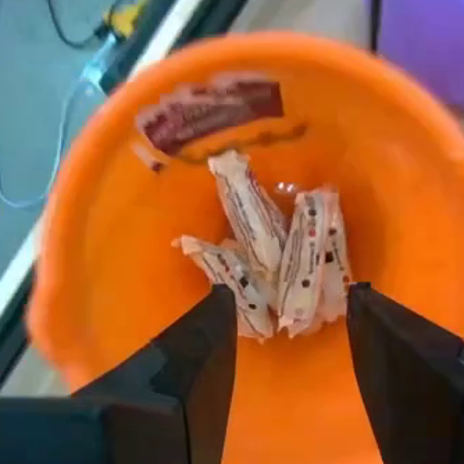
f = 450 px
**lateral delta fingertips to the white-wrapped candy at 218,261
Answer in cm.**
Left 3.0 cm.

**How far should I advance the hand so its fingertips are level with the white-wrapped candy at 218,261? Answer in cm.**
About 13.7 cm.

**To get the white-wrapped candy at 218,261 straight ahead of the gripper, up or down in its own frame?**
Down.

